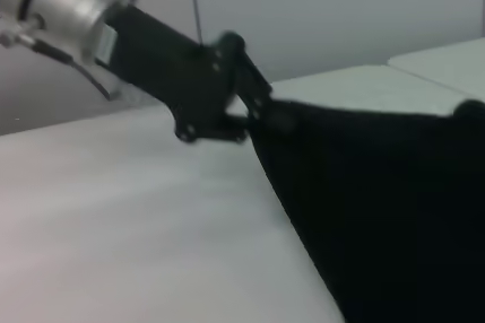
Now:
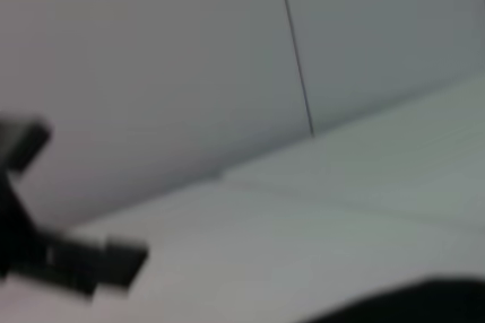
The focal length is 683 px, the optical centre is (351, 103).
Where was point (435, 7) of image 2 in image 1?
out of view
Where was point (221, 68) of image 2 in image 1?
out of view
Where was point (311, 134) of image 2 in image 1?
[482, 34]
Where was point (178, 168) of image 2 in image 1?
[350, 49]
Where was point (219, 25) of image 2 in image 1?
out of view
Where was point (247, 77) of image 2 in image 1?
out of view
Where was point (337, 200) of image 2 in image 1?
out of view
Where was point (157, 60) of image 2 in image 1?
out of view
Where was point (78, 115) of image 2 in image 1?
out of view
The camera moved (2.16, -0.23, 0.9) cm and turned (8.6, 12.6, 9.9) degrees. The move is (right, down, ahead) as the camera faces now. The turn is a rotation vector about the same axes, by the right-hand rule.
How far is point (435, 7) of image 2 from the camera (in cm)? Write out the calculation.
Match in image 1: out of view, so can't triangulate
Estimated depth ≈ 114.3 cm
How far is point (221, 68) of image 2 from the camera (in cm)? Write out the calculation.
Match in image 1: out of view, so can't triangulate
Estimated depth ≈ 91.1 cm
